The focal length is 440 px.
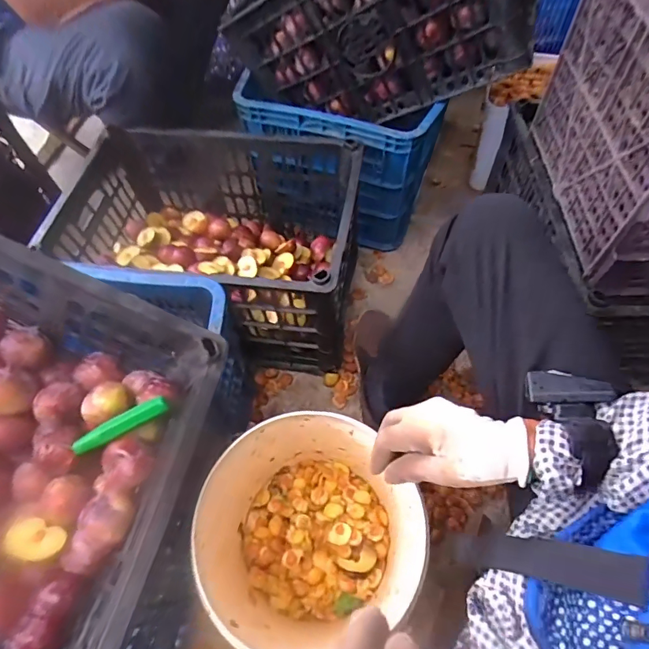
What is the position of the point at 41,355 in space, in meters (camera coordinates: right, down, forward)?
(-0.334, 0.037, 0.515)

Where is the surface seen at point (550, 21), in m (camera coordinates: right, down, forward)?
(0.651, -0.874, 1.254)

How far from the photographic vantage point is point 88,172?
776mm

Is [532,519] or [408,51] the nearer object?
[532,519]

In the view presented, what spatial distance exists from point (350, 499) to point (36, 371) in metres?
0.462

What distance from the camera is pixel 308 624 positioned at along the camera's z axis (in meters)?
0.617

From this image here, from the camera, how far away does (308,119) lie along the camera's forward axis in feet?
2.629

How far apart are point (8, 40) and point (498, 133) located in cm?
94.3

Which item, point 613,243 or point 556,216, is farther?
point 556,216

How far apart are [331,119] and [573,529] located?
717mm

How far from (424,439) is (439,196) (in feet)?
2.741

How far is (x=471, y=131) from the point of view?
4.125 ft

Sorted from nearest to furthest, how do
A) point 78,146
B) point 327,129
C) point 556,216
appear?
point 556,216
point 327,129
point 78,146

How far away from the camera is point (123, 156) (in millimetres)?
847

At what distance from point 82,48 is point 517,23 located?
70.6 cm

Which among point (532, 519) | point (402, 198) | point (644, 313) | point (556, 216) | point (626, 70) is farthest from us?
point (402, 198)

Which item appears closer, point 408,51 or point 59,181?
point 408,51

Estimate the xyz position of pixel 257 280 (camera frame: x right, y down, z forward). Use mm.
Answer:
(-96, -63, 624)

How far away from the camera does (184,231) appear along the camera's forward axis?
3.051ft

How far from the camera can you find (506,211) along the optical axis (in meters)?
0.474

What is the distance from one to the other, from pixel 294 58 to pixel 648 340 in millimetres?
757

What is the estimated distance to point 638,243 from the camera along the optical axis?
0.550m

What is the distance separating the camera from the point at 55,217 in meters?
0.714
